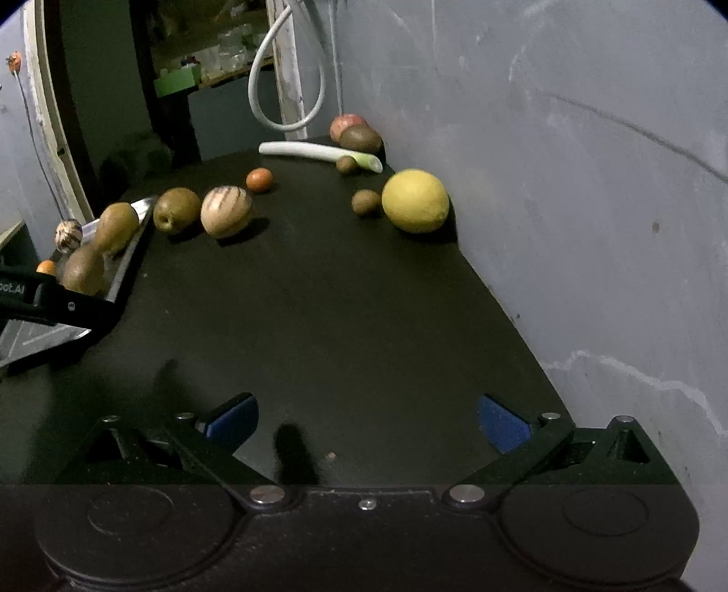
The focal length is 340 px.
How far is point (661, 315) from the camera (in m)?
0.10
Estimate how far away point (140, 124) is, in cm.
148.0
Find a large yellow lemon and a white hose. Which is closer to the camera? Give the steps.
Large yellow lemon: pixel (415, 202), depth ≈ 26.3 cm
White hose: pixel (256, 112), depth ≈ 63.3 cm
Comparison: 26.3 < 63.3
Answer: large yellow lemon
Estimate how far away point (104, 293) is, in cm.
27.4
